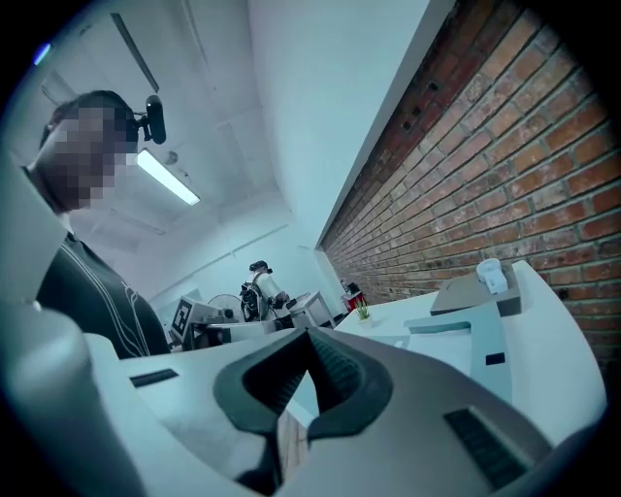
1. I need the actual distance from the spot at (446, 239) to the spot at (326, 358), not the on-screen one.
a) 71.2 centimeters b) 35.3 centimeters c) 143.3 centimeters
a) 71.2 centimeters
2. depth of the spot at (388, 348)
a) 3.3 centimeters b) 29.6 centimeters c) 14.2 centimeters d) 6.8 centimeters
d) 6.8 centimeters
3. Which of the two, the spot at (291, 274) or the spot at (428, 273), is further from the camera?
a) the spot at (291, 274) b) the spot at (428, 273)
a) the spot at (291, 274)
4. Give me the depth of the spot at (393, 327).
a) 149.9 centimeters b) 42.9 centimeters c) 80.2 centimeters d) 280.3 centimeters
b) 42.9 centimeters
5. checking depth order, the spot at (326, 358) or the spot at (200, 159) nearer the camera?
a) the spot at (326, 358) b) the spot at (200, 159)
a) the spot at (326, 358)
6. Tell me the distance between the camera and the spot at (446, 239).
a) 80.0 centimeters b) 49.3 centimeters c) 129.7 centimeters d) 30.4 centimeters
b) 49.3 centimeters
